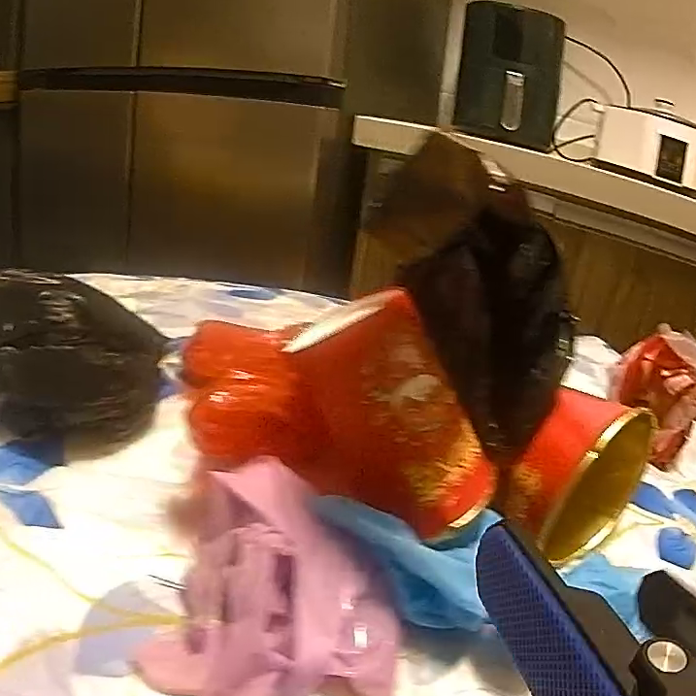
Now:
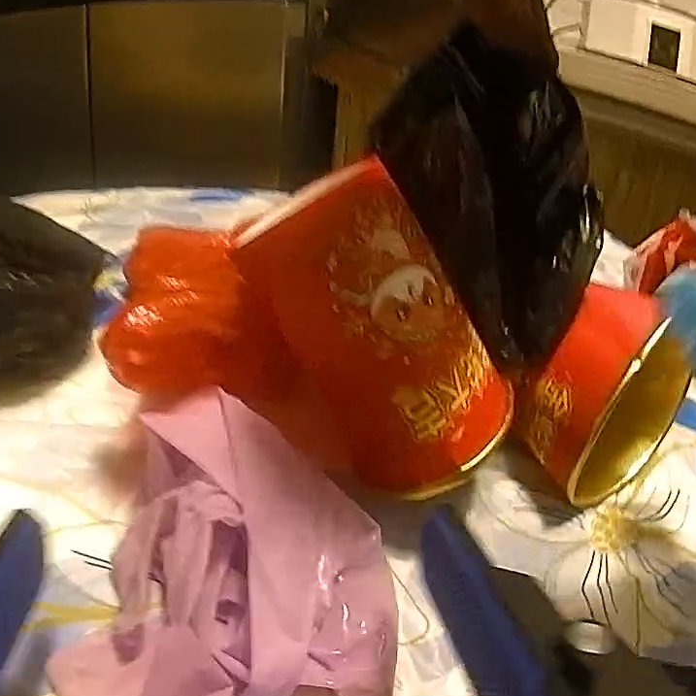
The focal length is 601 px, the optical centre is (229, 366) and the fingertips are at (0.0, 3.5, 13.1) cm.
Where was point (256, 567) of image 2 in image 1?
[302, 587]
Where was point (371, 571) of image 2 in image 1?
[382, 598]
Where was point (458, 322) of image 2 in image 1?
[456, 417]
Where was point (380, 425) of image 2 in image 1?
[390, 490]
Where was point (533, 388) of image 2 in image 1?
[512, 471]
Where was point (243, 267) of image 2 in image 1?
[295, 367]
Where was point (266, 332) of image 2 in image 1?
[309, 415]
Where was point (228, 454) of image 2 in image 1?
[282, 505]
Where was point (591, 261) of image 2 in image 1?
[562, 372]
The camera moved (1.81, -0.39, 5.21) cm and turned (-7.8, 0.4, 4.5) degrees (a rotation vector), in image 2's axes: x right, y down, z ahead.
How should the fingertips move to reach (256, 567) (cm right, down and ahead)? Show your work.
Match in image 1: (302, 587)
Lens distortion: too large to triangulate
Depth by eye: about 12.4 cm
Right of the camera: about 0.6 cm
Down from the camera: about 4.3 cm
From the fingertips = (right, down, depth) - fingertips = (0.6, 4.3, 12.4) - (0.0, 3.5, 13.1) = (0.6, 0.8, -0.7) cm
Between the fingers? yes
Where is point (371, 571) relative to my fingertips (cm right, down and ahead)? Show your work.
Match in image 1: (382, 598)
Lens distortion: too large to triangulate
Depth by eye: about 13.8 cm
Right of the camera: about 3.5 cm
Down from the camera: about 5.0 cm
From the fingertips = (right, down, depth) - fingertips = (3.5, 5.0, 13.8) - (0.0, 3.5, 13.1) = (3.5, 1.5, 0.7) cm
Between the fingers? maybe
